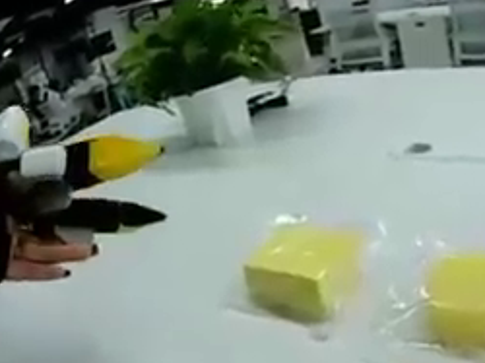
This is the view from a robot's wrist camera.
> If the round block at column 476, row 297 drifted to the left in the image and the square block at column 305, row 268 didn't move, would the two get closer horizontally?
yes
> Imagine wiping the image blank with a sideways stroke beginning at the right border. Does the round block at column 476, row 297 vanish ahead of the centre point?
yes
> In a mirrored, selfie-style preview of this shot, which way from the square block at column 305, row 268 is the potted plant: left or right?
right
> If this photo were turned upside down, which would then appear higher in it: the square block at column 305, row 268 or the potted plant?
the square block
